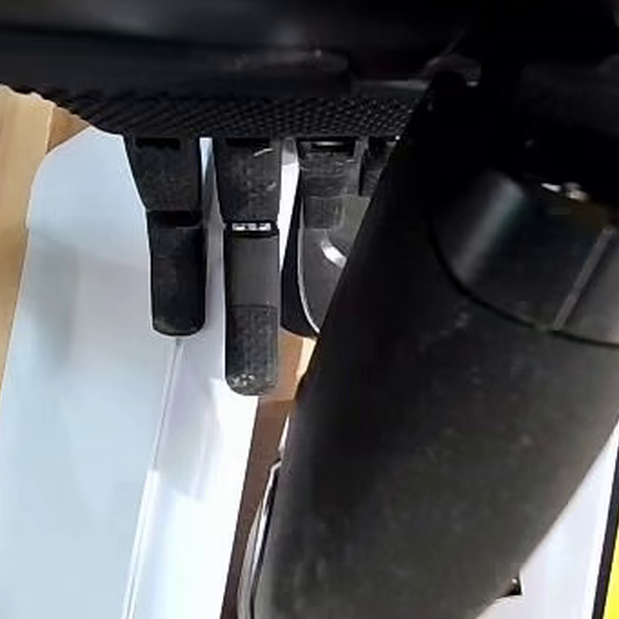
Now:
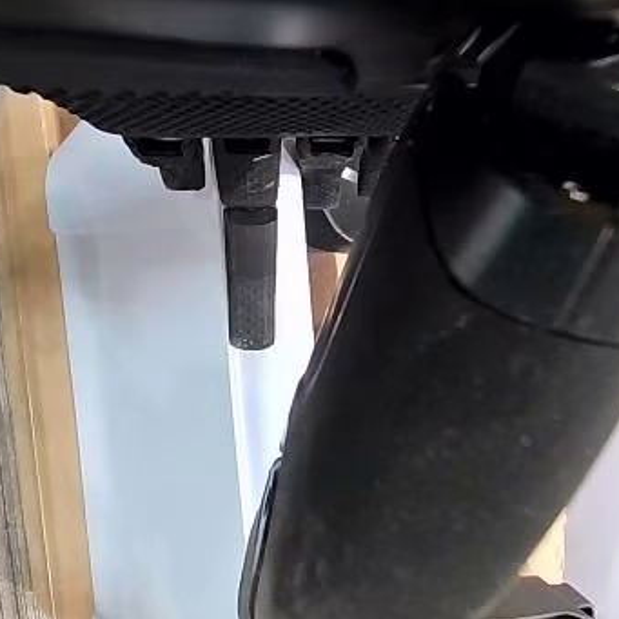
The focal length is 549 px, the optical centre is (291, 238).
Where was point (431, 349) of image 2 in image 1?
on the gripper
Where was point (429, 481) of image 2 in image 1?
on the gripper
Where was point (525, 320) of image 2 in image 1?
on the gripper
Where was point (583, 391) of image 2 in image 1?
on the gripper
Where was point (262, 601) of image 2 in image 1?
on the gripper
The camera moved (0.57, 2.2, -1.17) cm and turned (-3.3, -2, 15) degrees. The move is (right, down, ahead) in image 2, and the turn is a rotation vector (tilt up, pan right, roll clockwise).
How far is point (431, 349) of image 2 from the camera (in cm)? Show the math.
Match in image 1: it moves with the camera, so can't triangulate
Estimated depth ~ 6.9 cm
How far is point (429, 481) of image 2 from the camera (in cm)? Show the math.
Match in image 1: it moves with the camera, so can't triangulate
Estimated depth ~ 7.6 cm
